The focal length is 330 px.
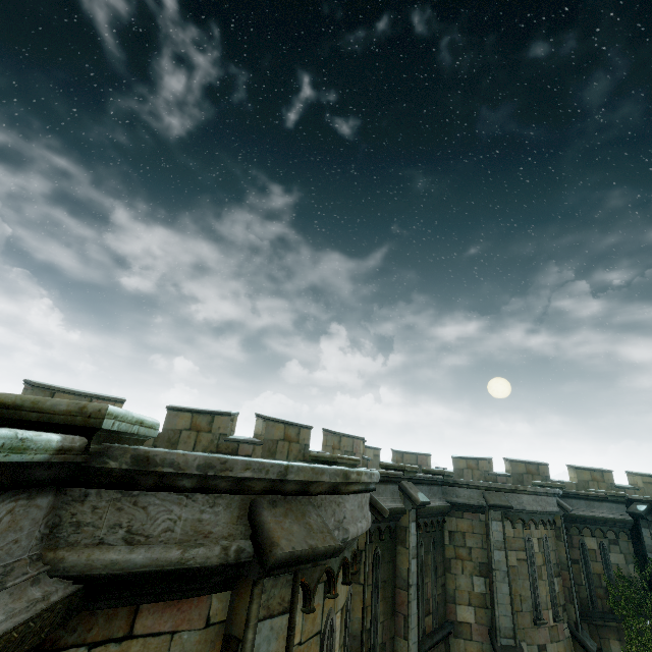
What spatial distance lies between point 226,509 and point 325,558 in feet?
3.46

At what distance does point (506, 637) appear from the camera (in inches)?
415

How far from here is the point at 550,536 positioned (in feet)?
42.2

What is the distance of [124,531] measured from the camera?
2391mm

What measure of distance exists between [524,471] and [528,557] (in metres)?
8.09

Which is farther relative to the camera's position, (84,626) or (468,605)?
(468,605)

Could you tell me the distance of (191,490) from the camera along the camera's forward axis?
2.63 metres

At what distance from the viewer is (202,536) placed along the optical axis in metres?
2.68

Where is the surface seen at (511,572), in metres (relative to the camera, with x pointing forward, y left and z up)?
(11.54, -6.58, -8.71)

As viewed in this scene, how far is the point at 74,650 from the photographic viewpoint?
2273 millimetres

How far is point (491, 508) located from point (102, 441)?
13.4 meters

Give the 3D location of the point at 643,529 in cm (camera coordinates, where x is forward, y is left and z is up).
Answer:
(1428, -1390, -890)

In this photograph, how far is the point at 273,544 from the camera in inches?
106

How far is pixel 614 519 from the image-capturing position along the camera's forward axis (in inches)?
576

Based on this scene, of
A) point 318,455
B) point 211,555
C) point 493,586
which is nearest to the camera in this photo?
point 211,555

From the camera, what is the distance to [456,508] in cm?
1224

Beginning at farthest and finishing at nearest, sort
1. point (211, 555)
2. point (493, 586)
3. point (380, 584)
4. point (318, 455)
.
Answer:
point (493, 586)
point (380, 584)
point (318, 455)
point (211, 555)

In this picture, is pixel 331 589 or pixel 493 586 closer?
pixel 331 589

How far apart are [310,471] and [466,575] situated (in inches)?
472

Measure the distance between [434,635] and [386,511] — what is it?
7.35 metres

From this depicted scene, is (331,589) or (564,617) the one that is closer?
(331,589)

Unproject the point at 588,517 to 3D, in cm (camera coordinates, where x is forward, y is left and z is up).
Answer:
(1455, -1171, -853)

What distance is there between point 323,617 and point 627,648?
1761 centimetres
